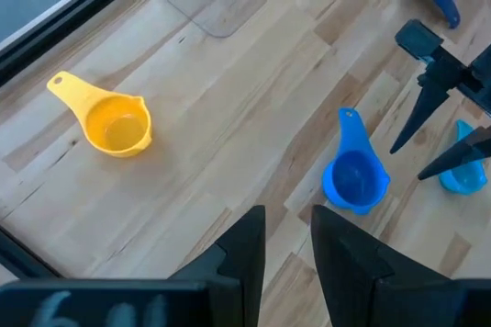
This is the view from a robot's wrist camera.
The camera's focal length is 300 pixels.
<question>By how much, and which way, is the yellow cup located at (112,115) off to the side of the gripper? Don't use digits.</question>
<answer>one hundred ninety-eight millimetres to the left</answer>
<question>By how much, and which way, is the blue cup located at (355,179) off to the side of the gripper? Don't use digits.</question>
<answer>one hundred seventeen millimetres to the right</answer>
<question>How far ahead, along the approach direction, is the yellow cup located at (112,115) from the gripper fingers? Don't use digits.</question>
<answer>two hundred sixty-seven millimetres</answer>
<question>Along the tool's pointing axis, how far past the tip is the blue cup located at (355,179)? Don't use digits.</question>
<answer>two hundred ninety millimetres</answer>
